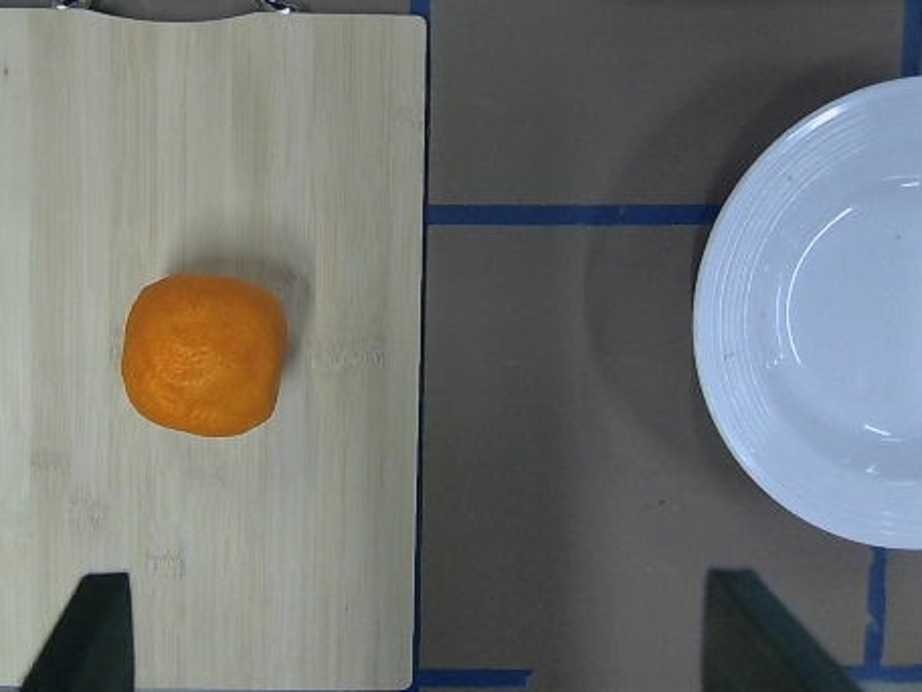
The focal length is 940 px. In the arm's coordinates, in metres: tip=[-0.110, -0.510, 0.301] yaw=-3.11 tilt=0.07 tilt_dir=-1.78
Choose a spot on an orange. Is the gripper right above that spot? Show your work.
Orange: at (203, 351)
Spot straight below the gripper: (358, 348)
Gap right in the picture ≈ -0.066 m
Gap up in the picture ≈ 0.011 m
Picture right, in the arm's axes = (cos(yaw), sin(yaw)) = (cos(-3.11), sin(-3.11)) = (-1.000, -0.032)
Picture up, in the arm's axes = (-sin(yaw), cos(yaw)) = (0.032, -1.000)
Move = gap right × picture right + gap up × picture up = -0.066 × (-1.000, -0.032) + 0.011 × (0.032, -1.000) = (0.066, -0.009) m
Goal = tip + move = (-0.110, -0.510) + (0.066, -0.009) = (-0.044, -0.519) m
Length of the move = √(0.066² + (-0.009)²) = 0.067 m
Lined up (within 0.02 m)? 0.067 ≥ 0.02, so no
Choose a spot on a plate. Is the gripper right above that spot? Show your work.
Plate: at (838, 286)
Spot straight below the gripper: (358, 348)
Gap right in the picture ≈ 0.236 m
Gap up in the picture ≈ 0.026 m
Picture right, in the arm's axes = (cos(yaw), sin(yaw)) = (cos(-3.11), sin(-3.11)) = (-1.000, -0.032)
Picture up, in the arm's axes = (-sin(yaw), cos(yaw)) = (0.032, -1.000)
Move = gap right × picture right + gap up × picture up = 0.236 × (-1.000, -0.032) + 0.026 × (0.032, -1.000) = (-0.235, -0.034) m
Goal = tip + move = (-0.110, -0.510) + (-0.235, -0.034) = (-0.345, -0.544) m
Length of the move = √((-0.235)² + (-0.034)²) = 0.237 m
Lined up (within 0.02 m)? 0.237 ≥ 0.02, so no
